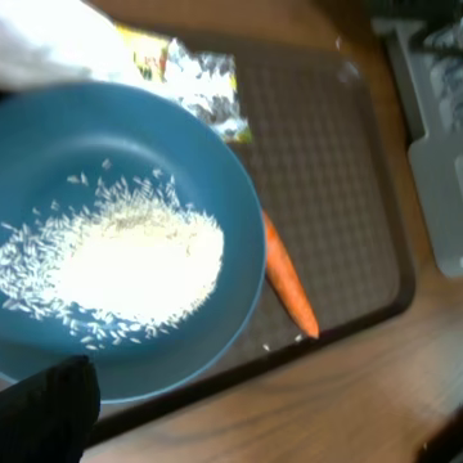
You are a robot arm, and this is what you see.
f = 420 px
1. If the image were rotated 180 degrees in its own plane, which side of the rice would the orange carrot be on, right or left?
left
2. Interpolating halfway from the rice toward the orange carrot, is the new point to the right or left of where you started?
right
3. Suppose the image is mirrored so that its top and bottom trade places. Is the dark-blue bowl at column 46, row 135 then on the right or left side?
left
